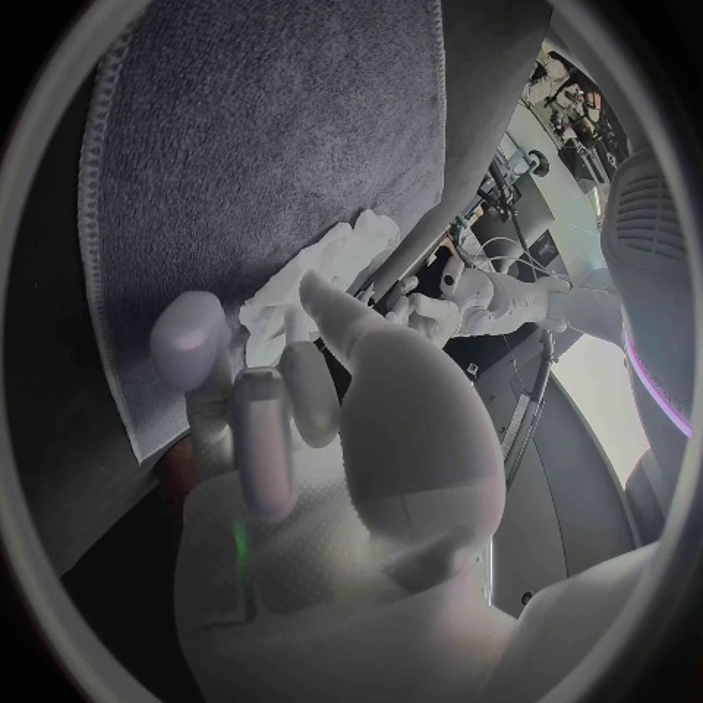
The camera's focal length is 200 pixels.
Q1. Which is the more distant of pixel column 486, row 382 and pixel column 180, row 485?
A1. pixel column 486, row 382

Q2. Guess how far pixel column 358, row 151 is from the lens. In cm, please. A rough figure will do.
A2. 8 centimeters

Q3. Please report the distance between the lens and pixel column 503, row 229. In cm, please. A rough figure will do.
A3. 87 centimeters

